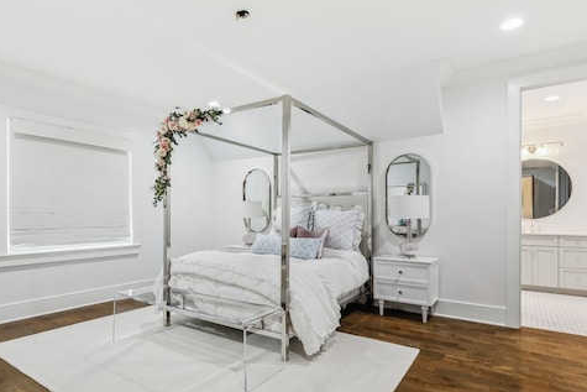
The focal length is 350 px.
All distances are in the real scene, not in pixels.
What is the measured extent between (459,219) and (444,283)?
2.47 feet

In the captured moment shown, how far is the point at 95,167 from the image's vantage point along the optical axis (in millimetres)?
4398

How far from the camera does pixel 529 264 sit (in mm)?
5535

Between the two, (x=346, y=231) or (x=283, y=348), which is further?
(x=346, y=231)

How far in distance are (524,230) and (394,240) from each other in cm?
295

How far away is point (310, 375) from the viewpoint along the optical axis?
2468 millimetres

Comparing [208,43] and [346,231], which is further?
[346,231]

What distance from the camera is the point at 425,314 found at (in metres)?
3.79

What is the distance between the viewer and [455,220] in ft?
13.4

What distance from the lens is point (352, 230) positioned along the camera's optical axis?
4331 mm

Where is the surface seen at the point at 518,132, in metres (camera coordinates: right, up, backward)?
(2.27, 0.62, -3.79)

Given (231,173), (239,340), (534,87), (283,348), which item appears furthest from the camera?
(231,173)

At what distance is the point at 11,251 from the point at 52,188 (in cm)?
82

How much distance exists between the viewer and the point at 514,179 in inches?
148

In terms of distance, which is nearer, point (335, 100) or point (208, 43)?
point (208, 43)

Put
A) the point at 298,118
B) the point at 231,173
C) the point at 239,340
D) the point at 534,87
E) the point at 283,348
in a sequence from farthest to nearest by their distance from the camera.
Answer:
the point at 231,173 → the point at 298,118 → the point at 534,87 → the point at 239,340 → the point at 283,348

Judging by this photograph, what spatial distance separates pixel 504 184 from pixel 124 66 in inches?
162

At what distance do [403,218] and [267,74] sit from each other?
217 cm

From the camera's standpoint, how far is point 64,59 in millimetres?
3460

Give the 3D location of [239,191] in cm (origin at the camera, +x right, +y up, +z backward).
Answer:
(-92, 7, -586)

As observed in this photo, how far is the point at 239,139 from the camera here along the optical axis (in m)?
5.28

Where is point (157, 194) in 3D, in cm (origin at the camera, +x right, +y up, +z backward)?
(-130, 1, -329)

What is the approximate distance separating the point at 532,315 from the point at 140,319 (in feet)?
14.7
